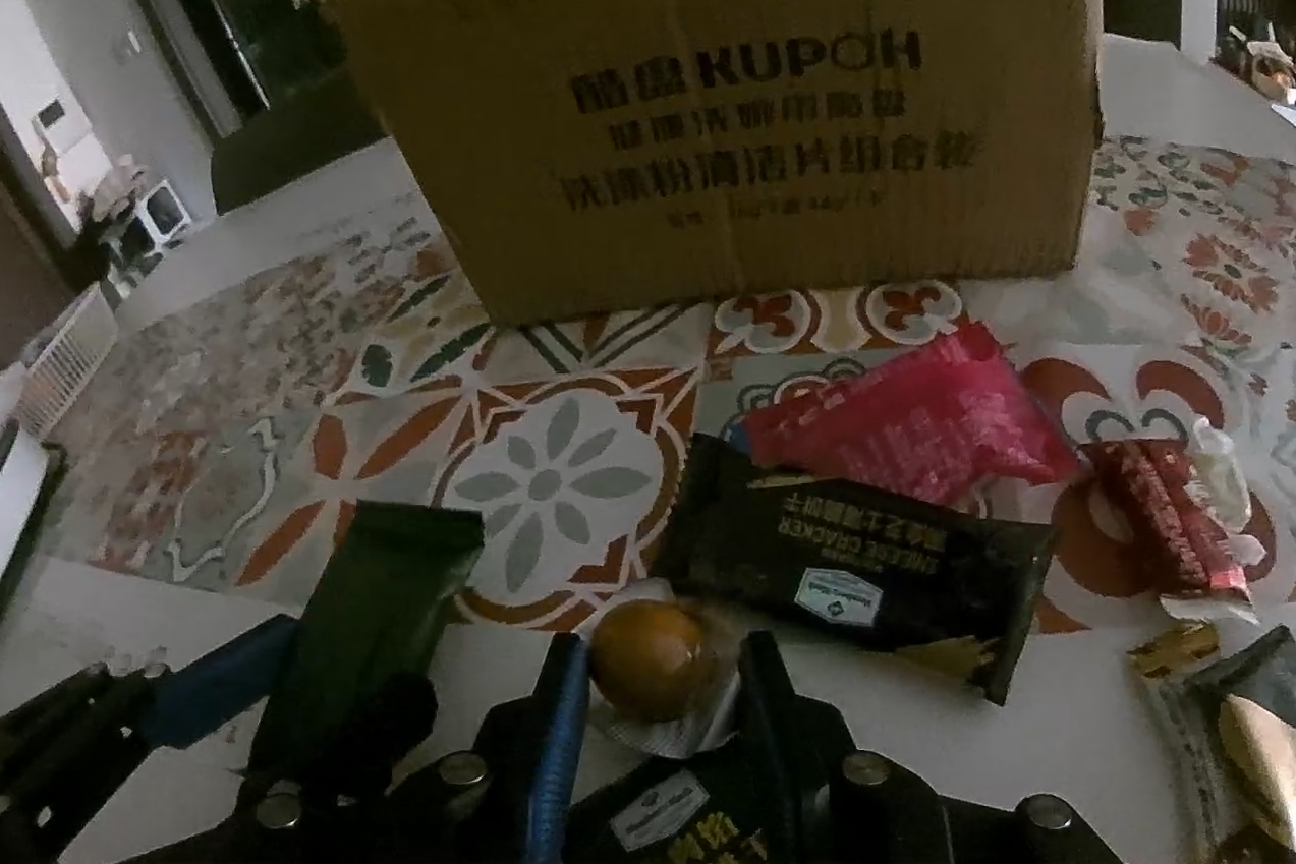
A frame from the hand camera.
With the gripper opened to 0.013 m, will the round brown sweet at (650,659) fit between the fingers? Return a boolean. false
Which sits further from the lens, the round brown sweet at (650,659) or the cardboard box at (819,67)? The cardboard box is deeper.
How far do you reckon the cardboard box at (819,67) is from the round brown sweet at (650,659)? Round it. That's roughly 16 cm.
